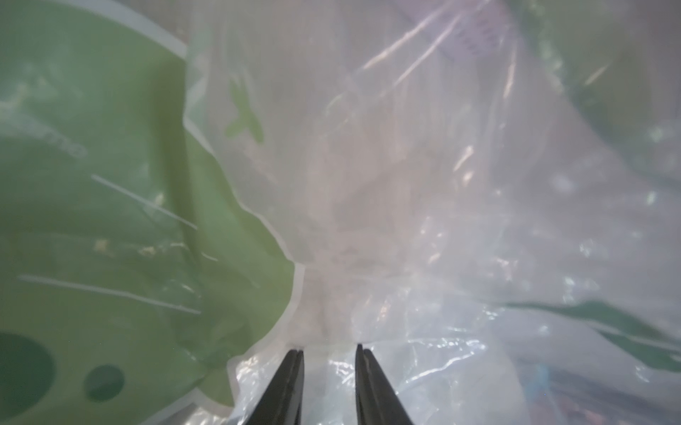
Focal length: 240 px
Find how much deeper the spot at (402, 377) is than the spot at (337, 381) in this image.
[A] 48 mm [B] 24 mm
[B]
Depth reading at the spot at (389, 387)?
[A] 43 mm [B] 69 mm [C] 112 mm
[B]
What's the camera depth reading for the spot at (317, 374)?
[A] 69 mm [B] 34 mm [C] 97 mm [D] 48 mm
[C]
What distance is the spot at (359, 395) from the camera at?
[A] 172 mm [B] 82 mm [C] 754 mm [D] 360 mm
[B]
